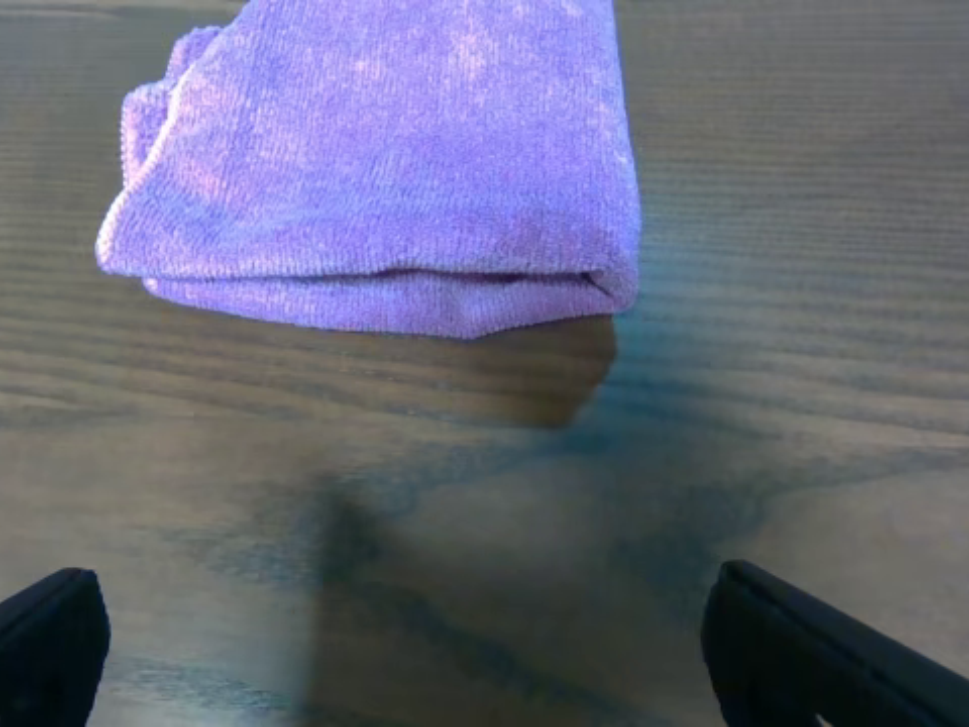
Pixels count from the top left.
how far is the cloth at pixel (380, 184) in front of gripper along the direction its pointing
4.5 inches

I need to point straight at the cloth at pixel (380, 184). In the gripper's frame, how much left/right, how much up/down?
0.1 inches to the left, then 1.5 inches up

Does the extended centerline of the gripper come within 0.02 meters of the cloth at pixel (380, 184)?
no

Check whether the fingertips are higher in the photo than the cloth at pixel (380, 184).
no

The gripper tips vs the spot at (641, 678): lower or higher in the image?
higher

